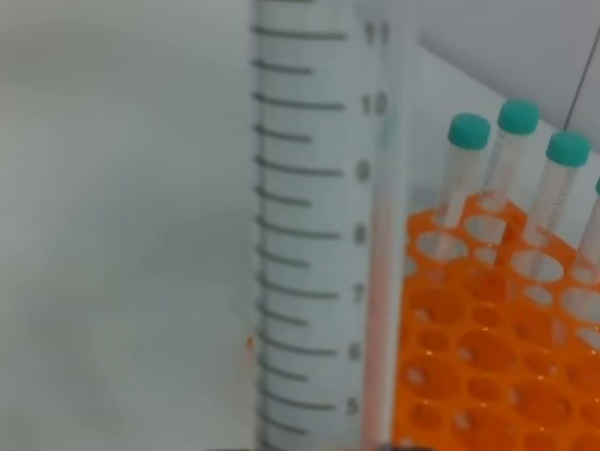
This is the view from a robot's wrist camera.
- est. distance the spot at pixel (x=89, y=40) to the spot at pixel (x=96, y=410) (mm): 374
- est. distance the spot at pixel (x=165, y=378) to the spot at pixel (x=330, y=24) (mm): 407
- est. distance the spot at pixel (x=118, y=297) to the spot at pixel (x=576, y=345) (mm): 240
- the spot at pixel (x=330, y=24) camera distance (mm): 93
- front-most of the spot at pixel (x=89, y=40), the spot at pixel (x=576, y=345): spot at pixel (x=576, y=345)
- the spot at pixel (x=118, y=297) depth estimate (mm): 524
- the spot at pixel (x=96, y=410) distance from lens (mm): 459
